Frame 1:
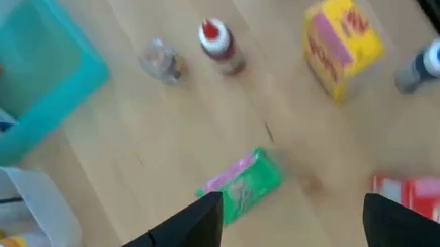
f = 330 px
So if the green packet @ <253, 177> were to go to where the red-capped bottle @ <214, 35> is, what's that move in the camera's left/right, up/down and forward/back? Left 1.5 inches, then up 5.2 inches, then forward 1.3 inches.
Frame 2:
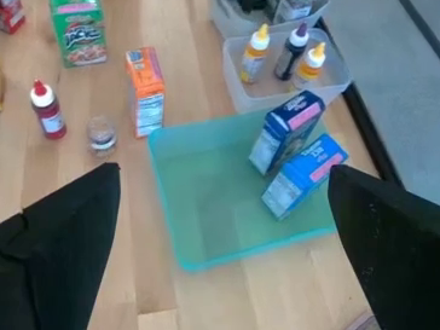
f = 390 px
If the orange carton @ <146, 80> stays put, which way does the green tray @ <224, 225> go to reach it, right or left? Left.
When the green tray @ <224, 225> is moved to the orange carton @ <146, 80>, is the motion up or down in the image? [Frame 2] Up.
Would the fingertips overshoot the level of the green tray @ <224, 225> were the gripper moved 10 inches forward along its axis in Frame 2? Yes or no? No.
